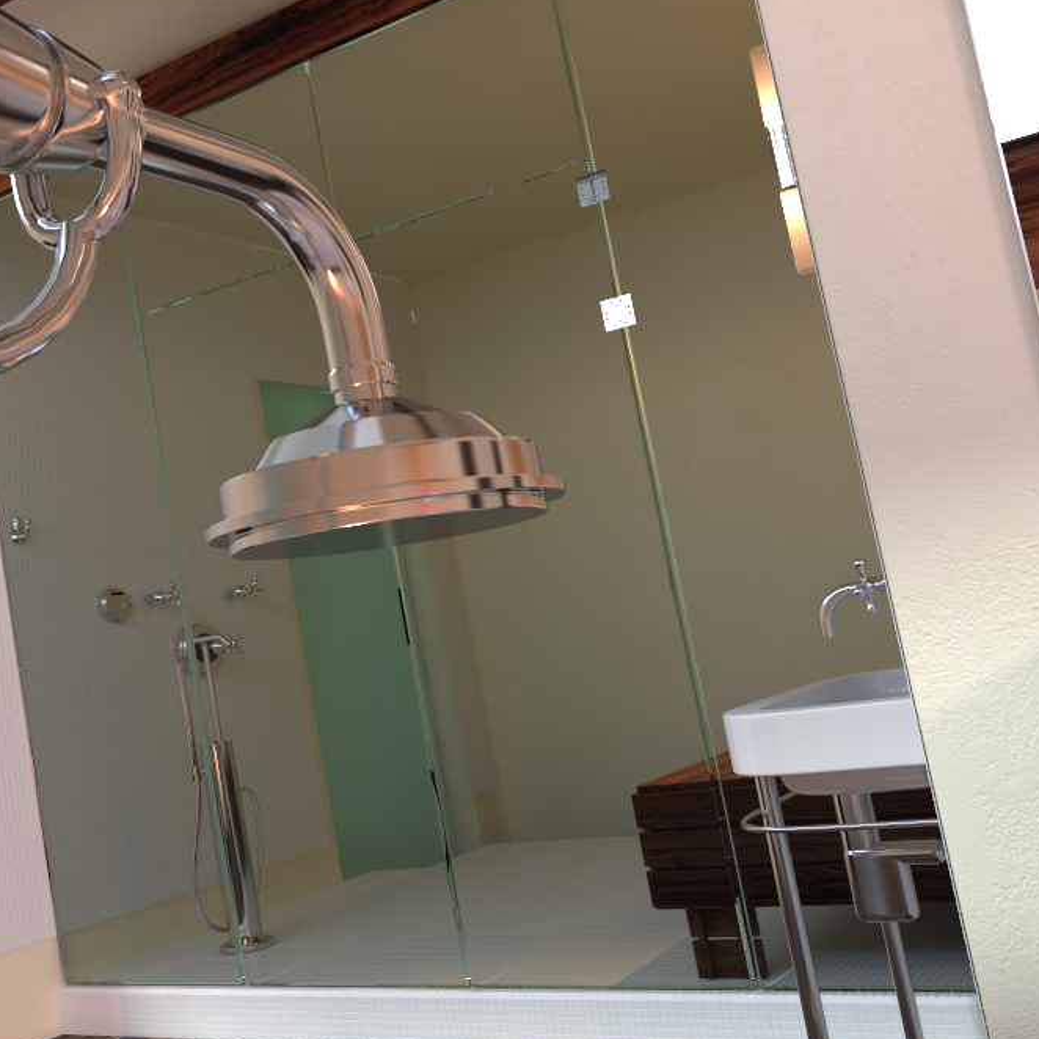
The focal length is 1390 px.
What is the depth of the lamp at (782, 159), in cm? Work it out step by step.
Endpoints: (756, 46), (808, 274)
True size: about 32.9 cm
Apparent size = sqrt((808 - 756)^2 + (274 - 46)^2) = 234 px
Distance = focal length * true size / apparent size = 1390 * 32.9 / 234 = 195.4 cm
